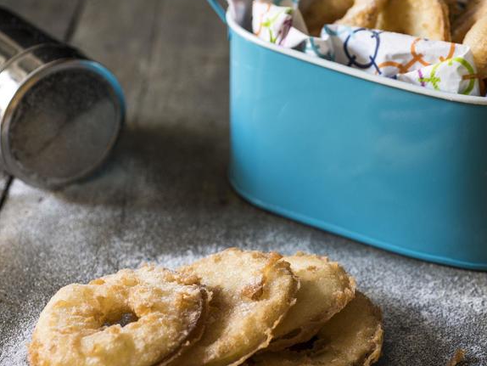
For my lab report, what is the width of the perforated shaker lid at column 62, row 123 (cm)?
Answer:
7.0 cm
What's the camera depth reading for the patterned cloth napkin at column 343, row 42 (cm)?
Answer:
63.2 cm
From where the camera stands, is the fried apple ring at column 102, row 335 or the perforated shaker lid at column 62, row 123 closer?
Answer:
the fried apple ring
